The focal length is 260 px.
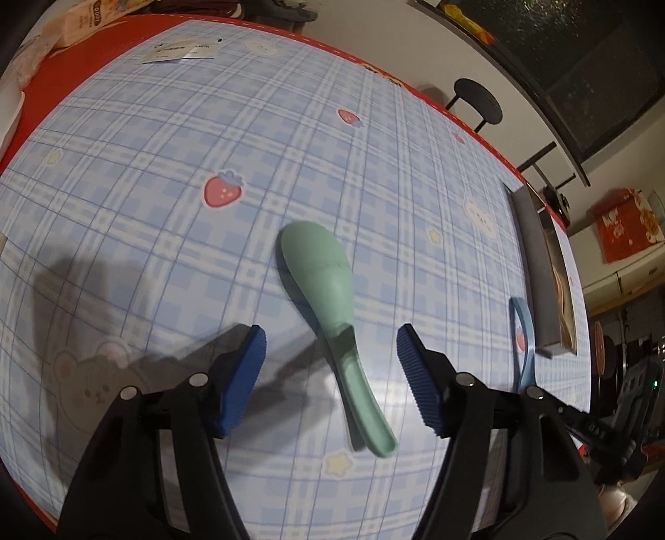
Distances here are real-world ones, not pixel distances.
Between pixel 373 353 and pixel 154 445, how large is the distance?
12.8 cm

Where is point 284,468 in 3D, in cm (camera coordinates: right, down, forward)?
(-2.5, 10.7, 10.2)

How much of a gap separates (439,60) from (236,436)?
129.3 centimetres

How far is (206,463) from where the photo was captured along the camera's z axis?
4.0cm

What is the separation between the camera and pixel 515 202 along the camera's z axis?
34.9cm

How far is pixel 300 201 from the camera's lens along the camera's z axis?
0.17 meters

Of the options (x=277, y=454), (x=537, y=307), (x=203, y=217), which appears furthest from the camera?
(x=537, y=307)

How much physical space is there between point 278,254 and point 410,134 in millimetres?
234

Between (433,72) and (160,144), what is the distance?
1190 mm

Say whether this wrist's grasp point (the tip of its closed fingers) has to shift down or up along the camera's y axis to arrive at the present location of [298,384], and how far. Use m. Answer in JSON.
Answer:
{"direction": "down", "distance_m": 0.027}

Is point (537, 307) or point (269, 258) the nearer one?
point (269, 258)

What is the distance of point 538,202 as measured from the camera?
35.4cm

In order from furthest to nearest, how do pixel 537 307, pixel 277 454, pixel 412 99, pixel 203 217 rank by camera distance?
pixel 412 99 → pixel 537 307 → pixel 203 217 → pixel 277 454

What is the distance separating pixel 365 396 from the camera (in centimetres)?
12.6

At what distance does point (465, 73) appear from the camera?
2.583 feet

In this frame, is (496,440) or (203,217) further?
(496,440)

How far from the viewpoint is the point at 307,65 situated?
25.3 centimetres

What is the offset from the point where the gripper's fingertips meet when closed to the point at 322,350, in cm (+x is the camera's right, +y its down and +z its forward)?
(-0.5, 1.2, 0.7)

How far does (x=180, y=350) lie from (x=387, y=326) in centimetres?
12.3

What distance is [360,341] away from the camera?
149mm

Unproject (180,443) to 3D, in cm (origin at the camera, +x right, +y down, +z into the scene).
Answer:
(-3.8, 4.4, 4.4)

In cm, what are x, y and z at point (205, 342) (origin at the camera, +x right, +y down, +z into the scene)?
(-6.4, 3.8, 11.3)

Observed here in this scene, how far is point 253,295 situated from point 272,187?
0.244 feet

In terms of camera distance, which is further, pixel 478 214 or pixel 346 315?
pixel 478 214

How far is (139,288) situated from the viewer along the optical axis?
107 mm

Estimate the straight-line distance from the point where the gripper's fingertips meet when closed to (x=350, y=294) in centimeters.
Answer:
2.4

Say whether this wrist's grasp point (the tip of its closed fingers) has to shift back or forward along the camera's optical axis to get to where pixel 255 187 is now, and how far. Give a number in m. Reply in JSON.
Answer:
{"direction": "forward", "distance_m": 0.027}
